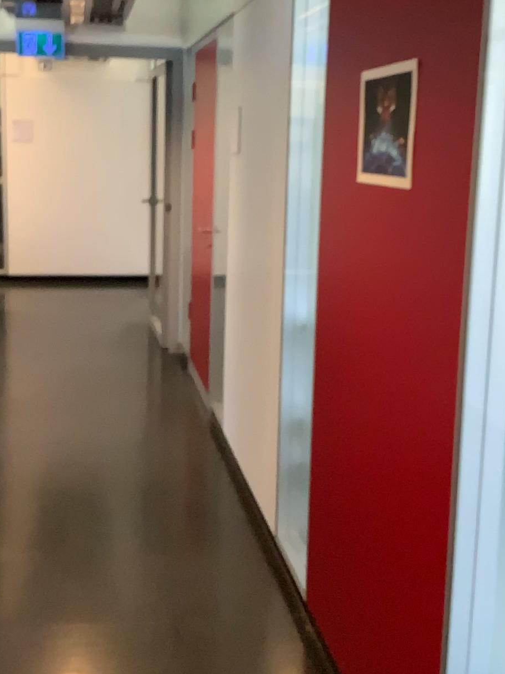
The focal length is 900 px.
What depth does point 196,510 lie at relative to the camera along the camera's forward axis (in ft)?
12.7

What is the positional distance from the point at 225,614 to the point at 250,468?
0.69 m

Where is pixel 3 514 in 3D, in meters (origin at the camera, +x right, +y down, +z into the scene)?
(-1.03, 0.73, 3.72)

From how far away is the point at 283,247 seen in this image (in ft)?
10.5

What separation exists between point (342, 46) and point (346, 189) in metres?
0.39

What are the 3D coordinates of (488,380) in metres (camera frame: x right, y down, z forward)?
(0.46, 0.08, 1.78)

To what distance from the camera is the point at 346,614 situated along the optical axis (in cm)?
247

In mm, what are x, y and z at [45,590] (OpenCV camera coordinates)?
(-719, 875, 3151)

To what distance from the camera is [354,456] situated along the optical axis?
243 centimetres

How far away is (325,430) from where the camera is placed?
2665 mm

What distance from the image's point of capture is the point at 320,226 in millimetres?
2593

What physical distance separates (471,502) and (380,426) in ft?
1.39

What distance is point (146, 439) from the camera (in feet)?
15.5

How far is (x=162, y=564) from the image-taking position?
3.38 m

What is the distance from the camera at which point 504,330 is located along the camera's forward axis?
176 centimetres

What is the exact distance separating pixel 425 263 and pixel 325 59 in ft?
3.13
